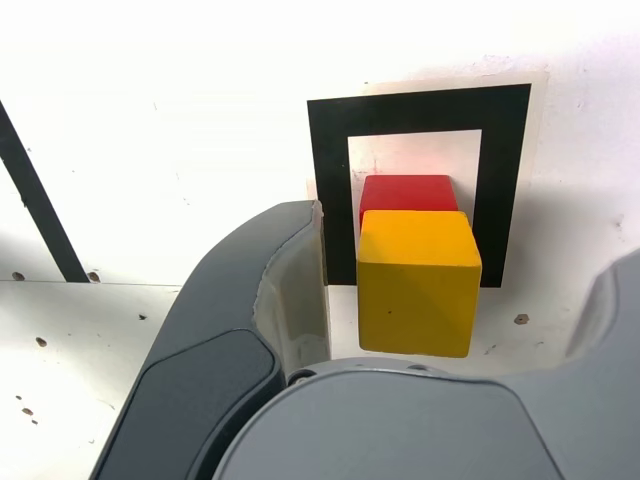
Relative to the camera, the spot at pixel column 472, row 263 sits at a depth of 0.125 meters.
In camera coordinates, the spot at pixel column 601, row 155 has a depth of 0.173 meters.
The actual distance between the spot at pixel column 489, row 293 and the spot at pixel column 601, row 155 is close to 0.087 meters.
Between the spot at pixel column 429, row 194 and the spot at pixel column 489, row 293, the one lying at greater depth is the spot at pixel column 489, row 293.
